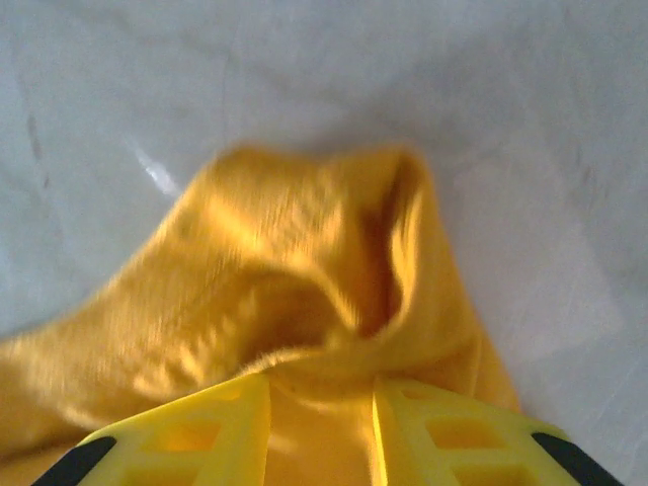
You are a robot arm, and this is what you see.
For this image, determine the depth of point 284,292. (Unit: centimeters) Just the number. 9.3
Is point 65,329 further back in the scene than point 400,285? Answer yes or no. Yes.
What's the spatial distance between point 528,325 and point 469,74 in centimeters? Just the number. 6.6
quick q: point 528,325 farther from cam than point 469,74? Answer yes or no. Yes.
